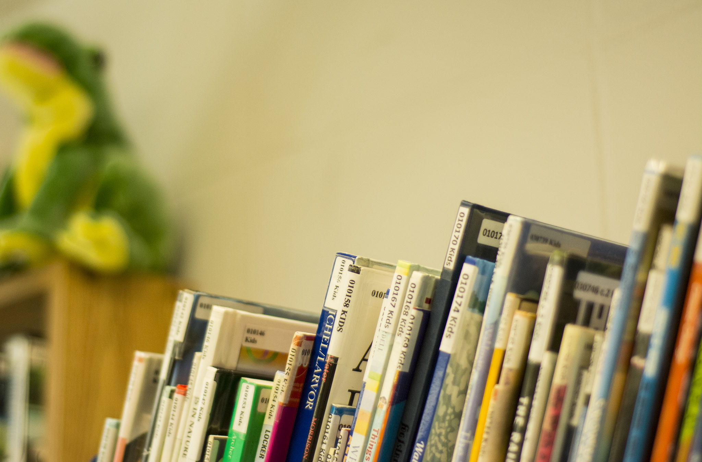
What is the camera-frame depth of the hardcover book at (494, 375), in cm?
85.1
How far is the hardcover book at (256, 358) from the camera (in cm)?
96.8
